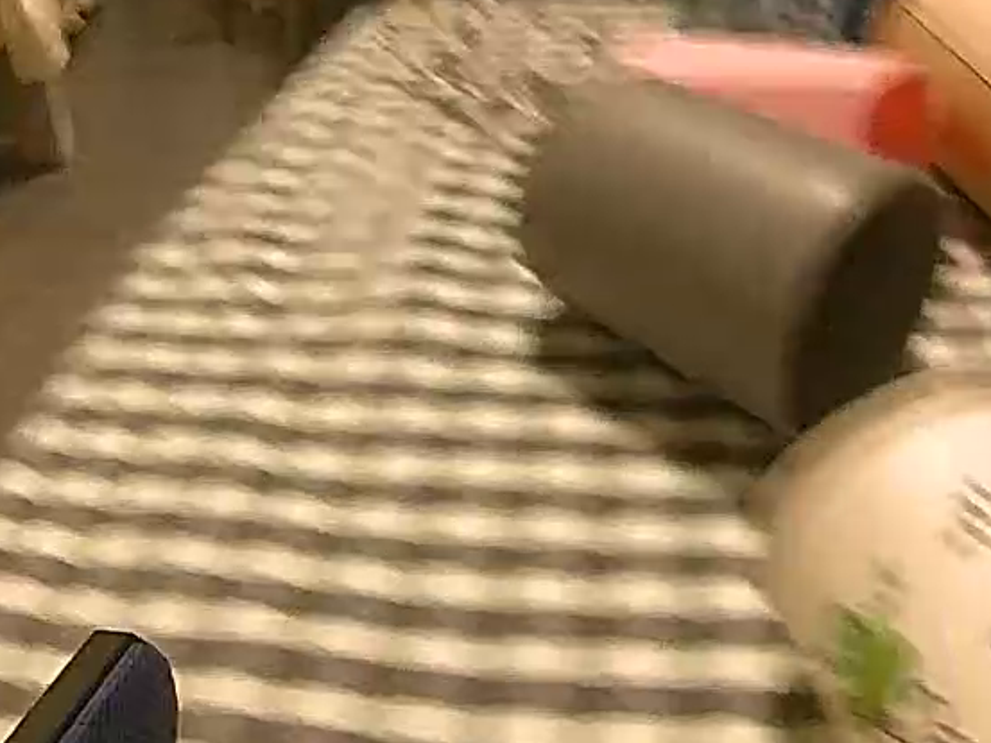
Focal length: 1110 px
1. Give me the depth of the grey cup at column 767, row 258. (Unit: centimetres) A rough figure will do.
24 centimetres or so.
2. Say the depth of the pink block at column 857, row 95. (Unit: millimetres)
It's 313 millimetres away.
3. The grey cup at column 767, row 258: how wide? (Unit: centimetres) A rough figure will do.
Roughly 6 centimetres.
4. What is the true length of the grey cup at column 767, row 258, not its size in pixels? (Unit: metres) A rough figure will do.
Roughly 0.11 metres.
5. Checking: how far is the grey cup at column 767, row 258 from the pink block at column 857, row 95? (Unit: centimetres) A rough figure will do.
Just about 10 centimetres.
